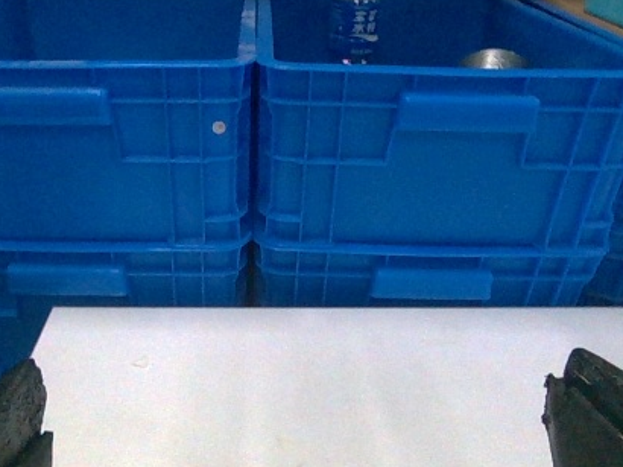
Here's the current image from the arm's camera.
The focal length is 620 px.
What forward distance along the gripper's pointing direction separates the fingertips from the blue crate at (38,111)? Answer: About 36.0 cm
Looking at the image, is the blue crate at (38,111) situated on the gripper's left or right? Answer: Left
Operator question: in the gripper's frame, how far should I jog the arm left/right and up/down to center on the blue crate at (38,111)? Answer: 15.9 cm left / 7.5 cm down
